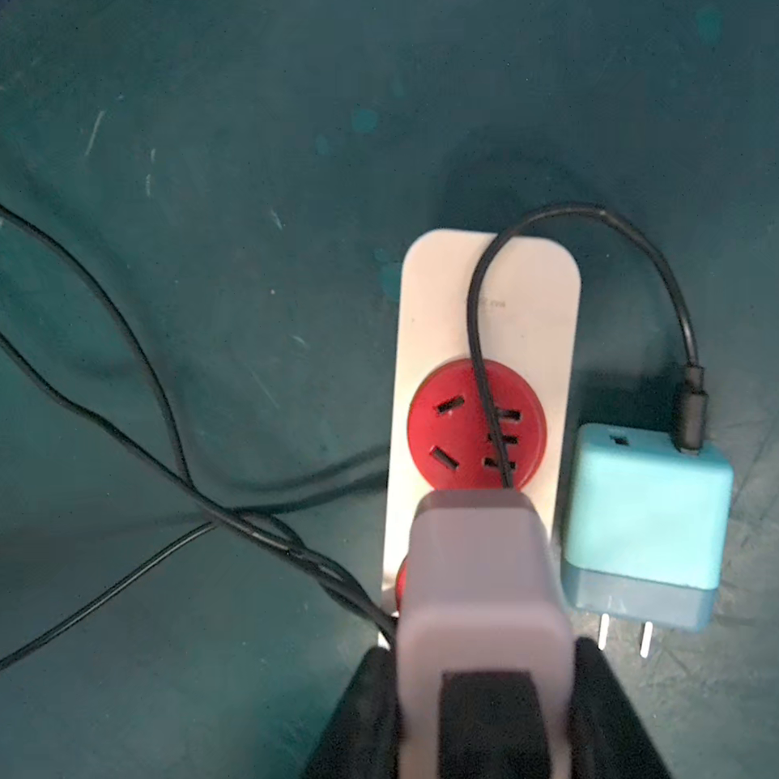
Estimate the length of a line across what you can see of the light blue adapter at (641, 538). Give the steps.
Physical size ≈ 4.3 cm
Opposite edges: (563, 527), (723, 550)
Size in the image = √((723 - 563)² + (550 - 527)²) = 162 px
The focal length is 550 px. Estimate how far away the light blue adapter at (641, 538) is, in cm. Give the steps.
Distance = focal length · physical size / size in the image = 550 · 4.3 / 162 = 14.6 cm
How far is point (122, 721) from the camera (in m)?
0.219
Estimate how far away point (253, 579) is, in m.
0.199
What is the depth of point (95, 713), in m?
0.221
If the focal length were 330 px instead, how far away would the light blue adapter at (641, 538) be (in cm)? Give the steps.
Distance = focal length · physical size / size in the image = 330 · 4.3 / 162 = 8.8 cm
